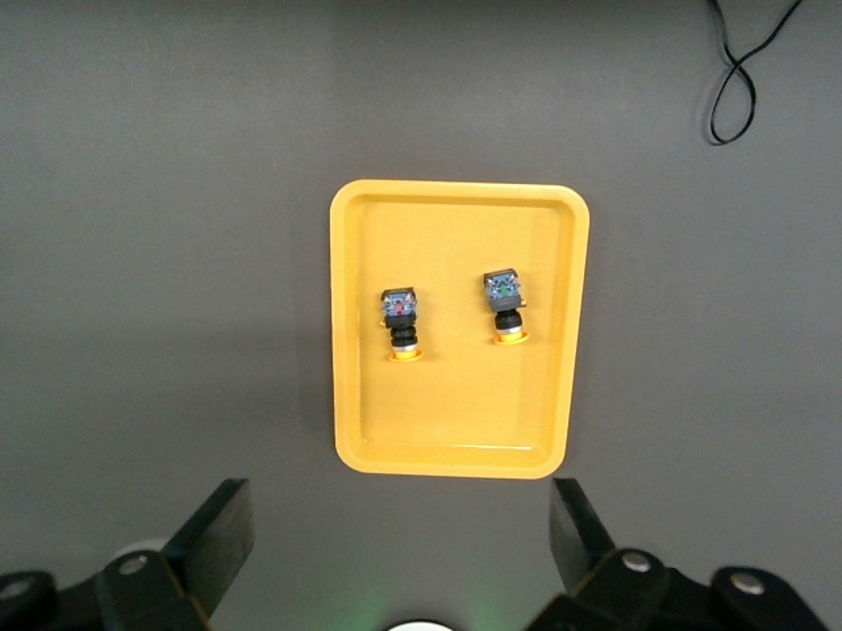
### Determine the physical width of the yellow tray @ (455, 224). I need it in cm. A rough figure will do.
27 cm

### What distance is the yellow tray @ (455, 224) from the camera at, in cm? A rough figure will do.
55 cm

